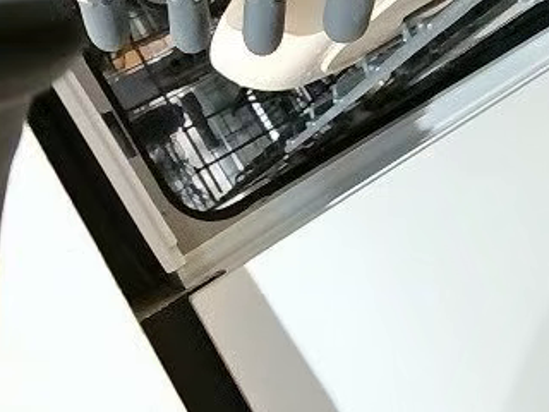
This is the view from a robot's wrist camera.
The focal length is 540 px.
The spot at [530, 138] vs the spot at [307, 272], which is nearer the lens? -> The spot at [307, 272]
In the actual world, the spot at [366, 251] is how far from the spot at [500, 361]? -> 8.6 cm
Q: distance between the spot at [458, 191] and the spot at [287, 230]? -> 9.6 cm
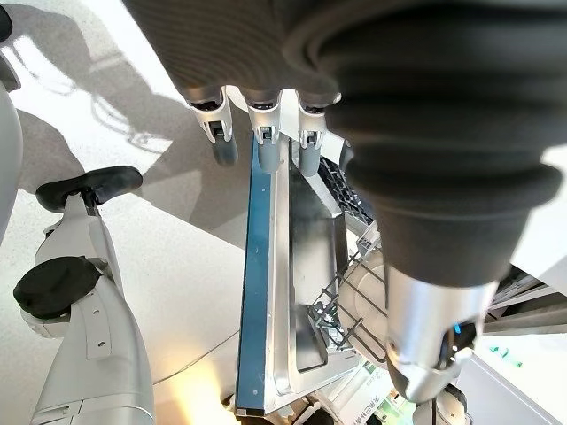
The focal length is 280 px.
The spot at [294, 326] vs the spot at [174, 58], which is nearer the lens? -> The spot at [174, 58]
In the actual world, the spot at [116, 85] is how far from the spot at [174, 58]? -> 62.0 cm
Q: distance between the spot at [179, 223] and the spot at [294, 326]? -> 54.8 cm
